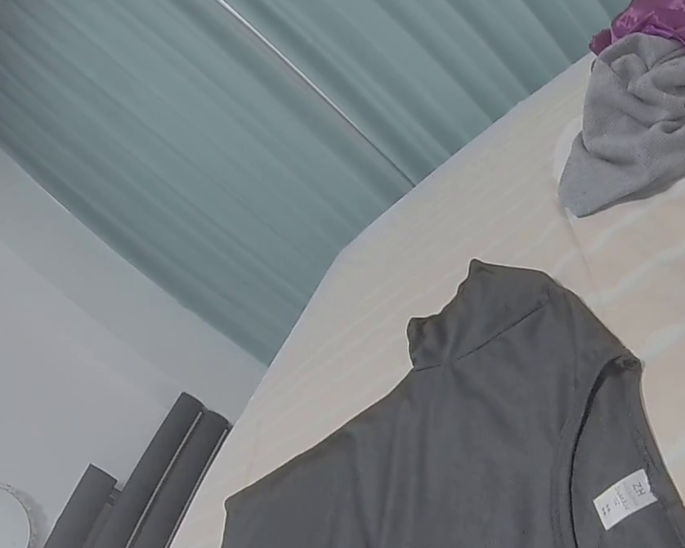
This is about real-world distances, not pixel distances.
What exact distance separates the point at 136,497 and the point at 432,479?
2.30 m

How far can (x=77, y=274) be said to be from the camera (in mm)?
2532

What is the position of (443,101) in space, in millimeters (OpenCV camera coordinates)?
(356, -674, 1596)

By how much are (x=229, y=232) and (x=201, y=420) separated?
110.3cm

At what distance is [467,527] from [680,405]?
0.15m

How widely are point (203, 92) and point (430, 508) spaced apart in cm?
211.8

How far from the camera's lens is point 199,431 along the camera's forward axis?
242.1 centimetres

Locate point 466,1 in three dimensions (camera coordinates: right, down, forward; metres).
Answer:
(0.376, -0.987, 1.388)

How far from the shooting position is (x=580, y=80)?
2.700 ft

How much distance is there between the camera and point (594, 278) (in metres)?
0.31

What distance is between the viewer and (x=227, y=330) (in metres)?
2.88

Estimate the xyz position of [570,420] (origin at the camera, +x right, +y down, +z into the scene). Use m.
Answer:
(0.135, 0.086, 0.218)

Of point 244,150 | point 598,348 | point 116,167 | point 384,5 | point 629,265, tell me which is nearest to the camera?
point 598,348

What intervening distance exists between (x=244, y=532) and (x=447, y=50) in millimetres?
1609

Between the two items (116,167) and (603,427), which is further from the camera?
(116,167)

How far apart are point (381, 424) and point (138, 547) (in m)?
2.15

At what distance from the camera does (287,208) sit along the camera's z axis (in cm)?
216.1

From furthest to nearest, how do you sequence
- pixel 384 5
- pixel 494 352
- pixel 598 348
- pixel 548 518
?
pixel 384 5
pixel 494 352
pixel 598 348
pixel 548 518

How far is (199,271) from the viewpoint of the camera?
8.708 feet

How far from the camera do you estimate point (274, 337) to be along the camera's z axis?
2.76 meters

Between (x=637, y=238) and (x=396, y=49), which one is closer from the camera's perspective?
(x=637, y=238)

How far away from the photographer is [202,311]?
285.8cm

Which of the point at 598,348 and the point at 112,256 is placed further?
the point at 112,256
